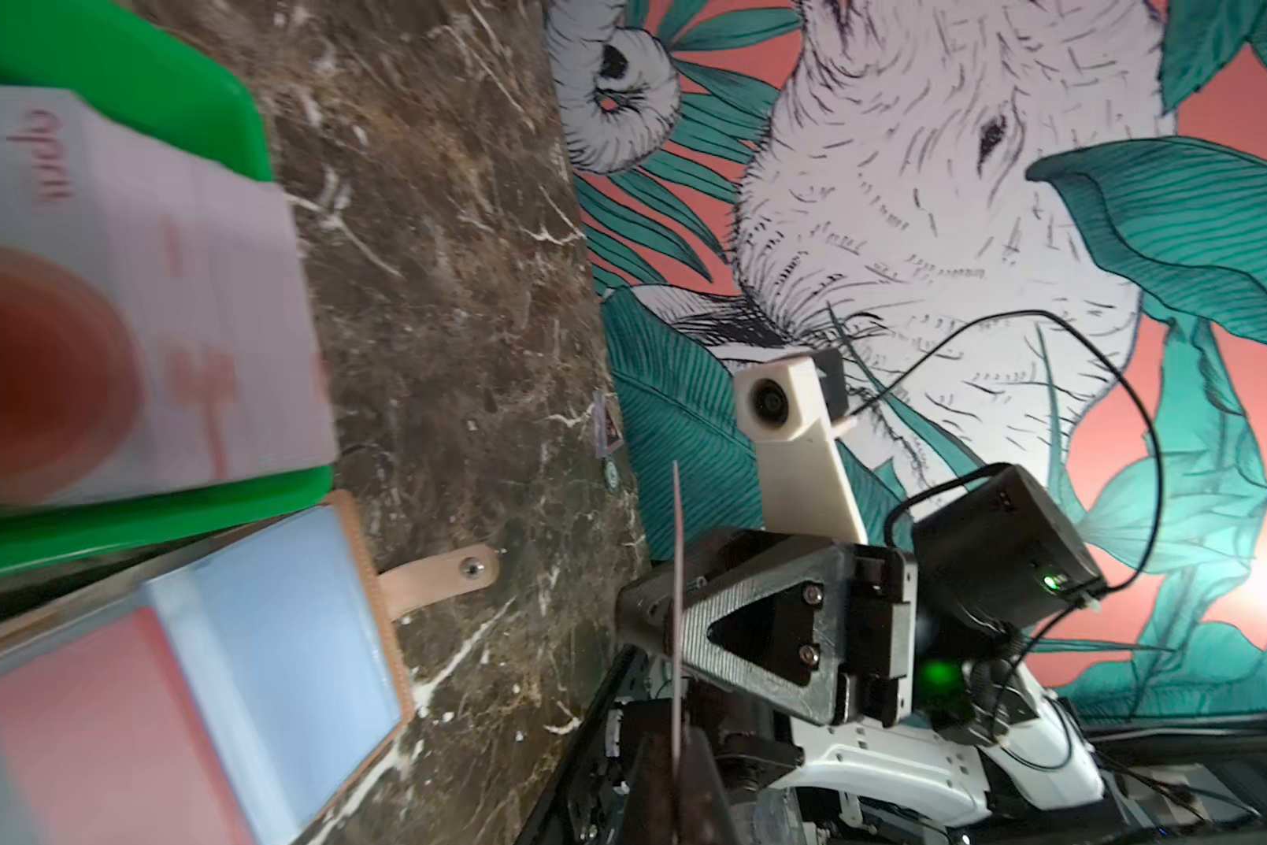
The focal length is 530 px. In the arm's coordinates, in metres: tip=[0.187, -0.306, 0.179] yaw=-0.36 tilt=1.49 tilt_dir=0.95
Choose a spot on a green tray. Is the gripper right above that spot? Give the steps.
Green tray: pixel (85, 47)
Where the gripper would land: (36, 835)
Gap right in the picture: about -0.124 m (measured in the arm's xy plane; from this camera angle, the point appears right of the landing spot)
Gap up in the picture: about 0.138 m
Picture right, in the arm's axes = (cos(yaw), sin(yaw)) = (cos(-0.36), sin(-0.36)) = (0.936, -0.352)
Picture up, in the arm's axes = (-sin(yaw), cos(yaw)) = (0.352, 0.936)
Move = gap right * picture right + gap up * picture up = -0.124 * (0.936, -0.352) + 0.138 * (0.352, 0.936) = (-0.067, 0.173) m
Target = tip + move = (0.187, -0.306) + (-0.067, 0.173) = (0.120, -0.133) m
Length of the move = sqrt((-0.067)^2 + 0.173^2) = 0.186 m
Lined up (within 0.02 m)? 0.186 >= 0.02, so no
